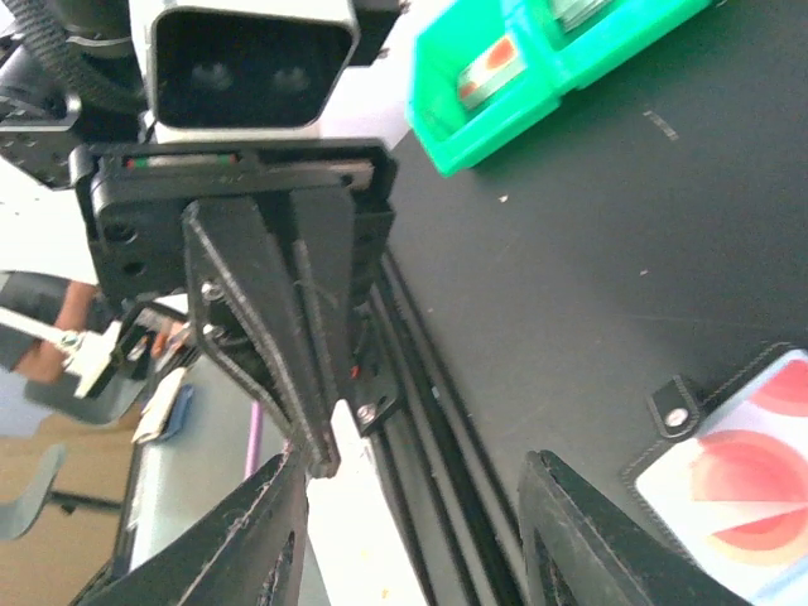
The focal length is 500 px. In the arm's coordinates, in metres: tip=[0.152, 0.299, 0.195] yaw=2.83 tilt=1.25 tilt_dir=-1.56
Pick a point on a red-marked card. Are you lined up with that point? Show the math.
Red-marked card: pixel (745, 480)
Where the gripper would land if it went straight down: (730, 595)
Gap right in the picture ≈ 0.024 m
Gap up in the picture ≈ 0.039 m
Picture right, in the arm's axes = (cos(yaw), sin(yaw)) = (cos(2.83), sin(2.83)) = (-0.952, 0.307)
Picture up, in the arm's axes = (-sin(yaw), cos(yaw)) = (-0.307, -0.952)
Move = gap right · picture right + gap up · picture up = 0.024 · (-0.952, 0.307) + 0.039 · (-0.307, -0.952) = (-0.035, -0.030) m
Target = tip + move = (0.152, 0.299) + (-0.035, -0.030) = (0.117, 0.269) m
Distance to move = √((-0.035)² + (-0.030)²) = 0.046 m
Lined up (within 0.02 m)? 0.046 ≥ 0.02, so no
